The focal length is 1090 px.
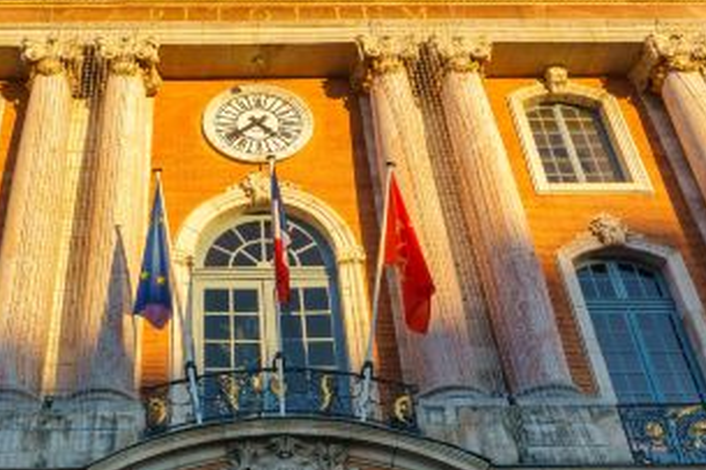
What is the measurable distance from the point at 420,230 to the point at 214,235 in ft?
10.7

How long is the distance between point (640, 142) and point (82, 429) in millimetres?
10542

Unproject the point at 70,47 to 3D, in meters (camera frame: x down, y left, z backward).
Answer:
(-3.14, 4.73, -17.77)

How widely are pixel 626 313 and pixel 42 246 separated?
842cm

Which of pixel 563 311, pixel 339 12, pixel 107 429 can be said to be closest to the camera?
pixel 107 429

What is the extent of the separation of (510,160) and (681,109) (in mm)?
2902

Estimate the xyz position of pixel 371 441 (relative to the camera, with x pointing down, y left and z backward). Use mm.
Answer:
(2301, -197, -12310)

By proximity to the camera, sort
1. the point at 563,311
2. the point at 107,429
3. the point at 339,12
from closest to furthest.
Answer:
1. the point at 107,429
2. the point at 563,311
3. the point at 339,12

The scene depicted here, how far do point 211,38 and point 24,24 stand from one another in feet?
10.7

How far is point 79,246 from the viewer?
1546 cm

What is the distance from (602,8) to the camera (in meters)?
19.4

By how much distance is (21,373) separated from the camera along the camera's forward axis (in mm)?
13474

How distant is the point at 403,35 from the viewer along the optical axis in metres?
18.5

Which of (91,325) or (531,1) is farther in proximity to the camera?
(531,1)

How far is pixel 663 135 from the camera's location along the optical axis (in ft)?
60.6

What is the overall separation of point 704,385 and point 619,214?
307 centimetres

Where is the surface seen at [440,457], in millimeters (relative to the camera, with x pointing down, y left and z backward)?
(2470, -968, -12325)

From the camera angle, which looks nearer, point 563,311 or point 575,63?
point 563,311

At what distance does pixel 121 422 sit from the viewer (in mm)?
12870

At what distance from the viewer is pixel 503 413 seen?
1339 centimetres

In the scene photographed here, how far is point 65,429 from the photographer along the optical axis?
501 inches

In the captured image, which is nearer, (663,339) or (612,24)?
(663,339)

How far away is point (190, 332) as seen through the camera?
14486mm
